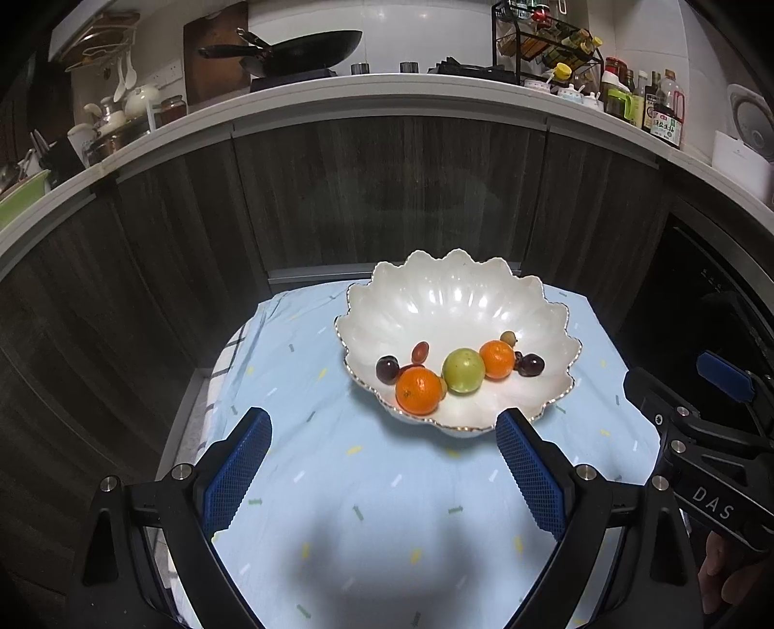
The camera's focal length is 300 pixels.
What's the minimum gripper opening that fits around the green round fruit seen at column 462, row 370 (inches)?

Measured across, the green round fruit seen at column 462, row 370 comes to 1.9 in.

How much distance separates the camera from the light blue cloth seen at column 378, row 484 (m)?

Looking through the camera, the light blue cloth seen at column 378, row 484 is about 0.259 m away.

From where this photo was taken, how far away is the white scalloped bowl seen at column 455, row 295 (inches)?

In this image, the depth of the white scalloped bowl seen at column 455, row 295 is roughly 16.8 in.

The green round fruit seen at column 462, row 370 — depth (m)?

The green round fruit seen at column 462, row 370 sits 0.305 m from the camera.

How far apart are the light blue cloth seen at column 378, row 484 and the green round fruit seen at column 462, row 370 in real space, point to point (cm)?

Measured point to point, the light blue cloth seen at column 378, row 484 and the green round fruit seen at column 462, row 370 are 14.5 cm apart.

